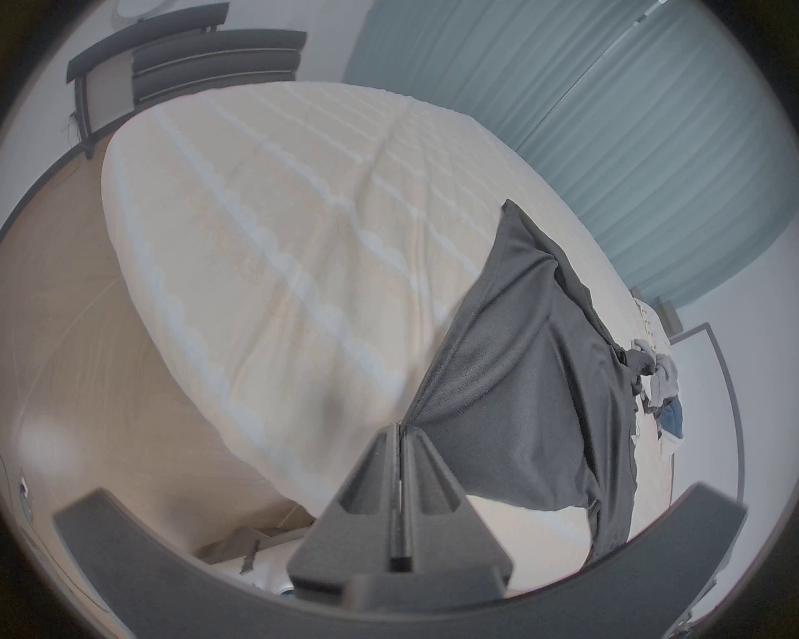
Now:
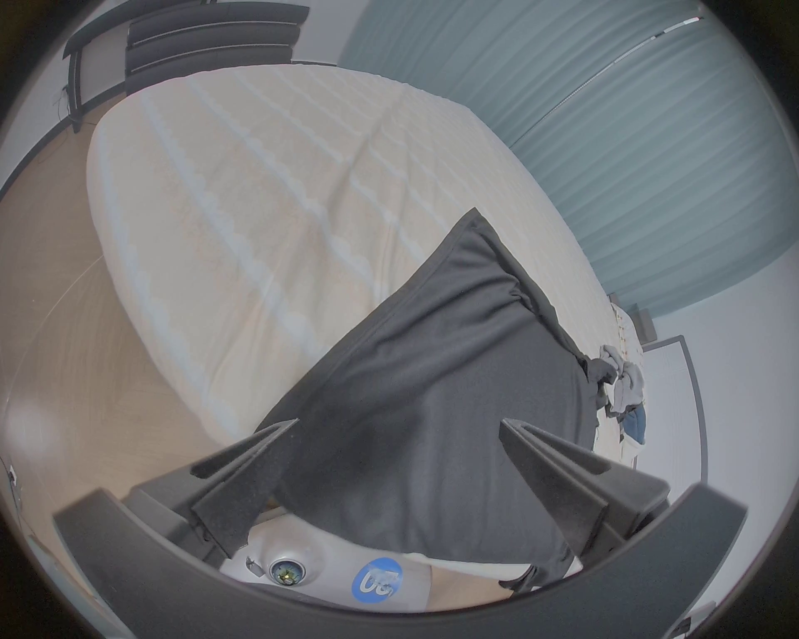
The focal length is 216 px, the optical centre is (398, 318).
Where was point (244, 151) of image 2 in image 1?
[264, 153]
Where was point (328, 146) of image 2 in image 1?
[346, 149]
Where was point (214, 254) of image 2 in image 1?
[236, 246]
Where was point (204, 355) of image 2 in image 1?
[223, 353]
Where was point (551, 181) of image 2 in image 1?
[560, 181]
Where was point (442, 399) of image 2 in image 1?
[494, 397]
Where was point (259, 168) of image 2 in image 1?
[281, 168]
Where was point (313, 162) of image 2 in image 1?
[334, 163]
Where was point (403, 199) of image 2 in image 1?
[427, 196]
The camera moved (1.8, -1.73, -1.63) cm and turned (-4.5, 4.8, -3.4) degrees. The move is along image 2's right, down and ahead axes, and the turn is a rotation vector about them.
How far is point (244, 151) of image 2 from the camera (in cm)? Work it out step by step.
Same point in image 1: (264, 153)
Lens distortion: too large to triangulate
Depth ≈ 15.2 cm
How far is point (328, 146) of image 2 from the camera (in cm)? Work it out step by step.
Same point in image 1: (346, 149)
Lens distortion: too large to triangulate
Depth ≈ 21.0 cm
